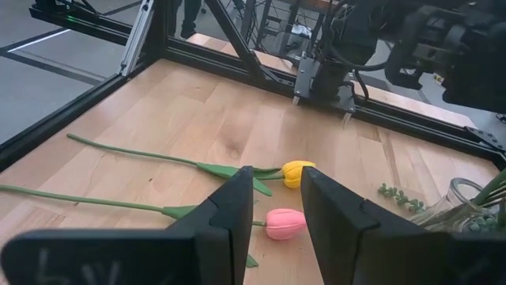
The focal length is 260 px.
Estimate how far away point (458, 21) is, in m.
0.183
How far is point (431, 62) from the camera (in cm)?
19.4
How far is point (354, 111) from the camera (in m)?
0.492
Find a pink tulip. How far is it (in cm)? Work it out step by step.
Position in the image: (285, 223)
Opposite edges: (285, 208), (285, 239)
Size in the image = 239 - 208 = 31 px
Physical size ~ 3.3 cm
Distance from the camera = focal length * physical size / size in the image = 260 * 3.3 / 31 = 27.7 cm
